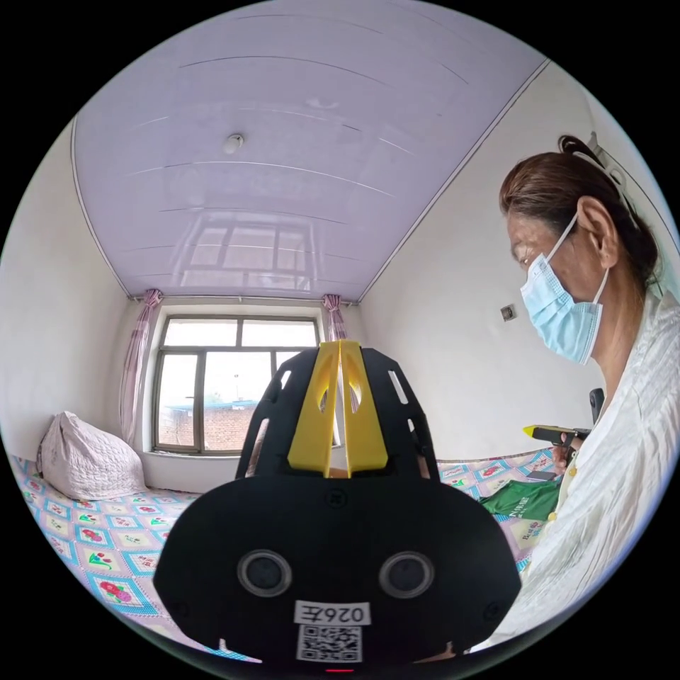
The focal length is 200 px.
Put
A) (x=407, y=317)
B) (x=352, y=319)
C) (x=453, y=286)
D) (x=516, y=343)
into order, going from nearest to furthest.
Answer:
(x=516, y=343) → (x=453, y=286) → (x=407, y=317) → (x=352, y=319)

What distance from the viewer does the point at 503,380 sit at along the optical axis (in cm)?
119.6

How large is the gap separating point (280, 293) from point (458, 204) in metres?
2.489

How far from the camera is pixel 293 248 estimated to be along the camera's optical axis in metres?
2.056

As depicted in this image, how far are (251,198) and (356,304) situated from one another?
8.086ft

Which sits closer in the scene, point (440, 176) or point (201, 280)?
point (440, 176)

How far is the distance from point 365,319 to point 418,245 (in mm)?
1515

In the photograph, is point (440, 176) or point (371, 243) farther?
point (371, 243)

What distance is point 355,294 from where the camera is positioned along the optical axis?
3234 millimetres

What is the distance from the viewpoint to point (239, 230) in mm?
1627

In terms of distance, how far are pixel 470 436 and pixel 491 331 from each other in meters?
0.897

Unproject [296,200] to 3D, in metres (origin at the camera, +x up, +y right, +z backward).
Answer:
(1.305, -0.420, -1.489)

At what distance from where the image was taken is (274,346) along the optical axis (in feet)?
9.002

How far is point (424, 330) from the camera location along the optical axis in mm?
2062

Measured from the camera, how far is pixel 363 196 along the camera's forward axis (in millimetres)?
1577

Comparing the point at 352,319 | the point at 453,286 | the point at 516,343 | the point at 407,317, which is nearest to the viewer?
the point at 516,343

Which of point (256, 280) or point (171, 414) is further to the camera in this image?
point (256, 280)

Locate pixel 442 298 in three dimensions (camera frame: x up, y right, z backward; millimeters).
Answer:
(469, 990, -1820)

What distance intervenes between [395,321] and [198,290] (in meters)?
2.669

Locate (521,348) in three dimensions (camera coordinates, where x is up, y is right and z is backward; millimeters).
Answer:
(-23, 1270, -1080)

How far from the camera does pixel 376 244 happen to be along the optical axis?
2.253m

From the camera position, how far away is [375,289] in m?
2.976

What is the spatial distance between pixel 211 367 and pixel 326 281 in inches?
76.59
